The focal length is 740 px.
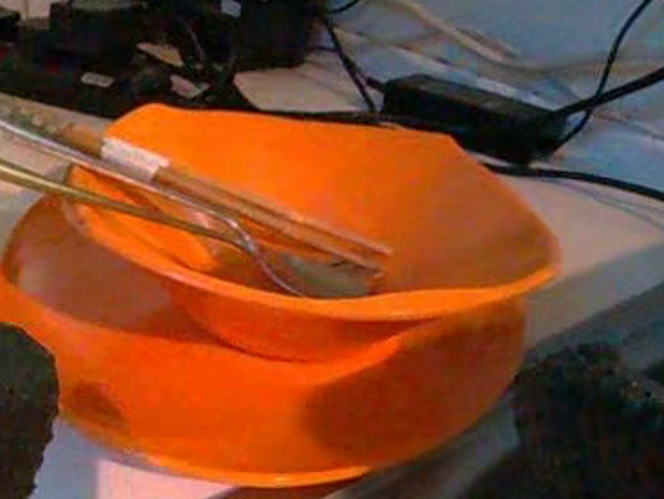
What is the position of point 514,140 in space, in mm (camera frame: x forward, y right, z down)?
(552, 129, -77)

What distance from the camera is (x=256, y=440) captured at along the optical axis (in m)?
0.231

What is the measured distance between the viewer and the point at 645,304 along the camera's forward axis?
39.6 centimetres

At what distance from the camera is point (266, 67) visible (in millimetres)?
685

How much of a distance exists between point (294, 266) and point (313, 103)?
1.066 ft

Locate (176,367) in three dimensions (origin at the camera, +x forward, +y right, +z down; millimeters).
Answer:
(261, -58, 44)

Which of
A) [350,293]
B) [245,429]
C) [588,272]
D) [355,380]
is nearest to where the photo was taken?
[245,429]

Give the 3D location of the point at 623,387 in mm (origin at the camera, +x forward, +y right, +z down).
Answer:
(88, 34, 16)

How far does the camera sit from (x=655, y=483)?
79 millimetres

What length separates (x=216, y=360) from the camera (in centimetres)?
27.0

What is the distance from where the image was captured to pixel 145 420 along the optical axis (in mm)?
231

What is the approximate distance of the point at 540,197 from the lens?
50.6 centimetres

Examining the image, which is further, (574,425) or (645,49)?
(645,49)

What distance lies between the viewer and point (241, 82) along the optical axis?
63.9cm

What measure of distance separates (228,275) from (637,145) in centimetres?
34.7

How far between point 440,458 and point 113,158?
0.567ft

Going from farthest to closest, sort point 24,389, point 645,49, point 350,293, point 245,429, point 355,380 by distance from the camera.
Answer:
point 645,49 > point 350,293 > point 355,380 > point 245,429 > point 24,389

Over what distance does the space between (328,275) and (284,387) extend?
0.070 metres

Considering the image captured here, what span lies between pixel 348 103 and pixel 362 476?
1.431ft

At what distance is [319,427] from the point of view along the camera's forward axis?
24.3 centimetres

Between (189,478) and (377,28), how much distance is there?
0.537 meters

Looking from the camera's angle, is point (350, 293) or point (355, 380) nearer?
point (355, 380)

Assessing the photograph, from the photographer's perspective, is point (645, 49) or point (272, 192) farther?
point (645, 49)
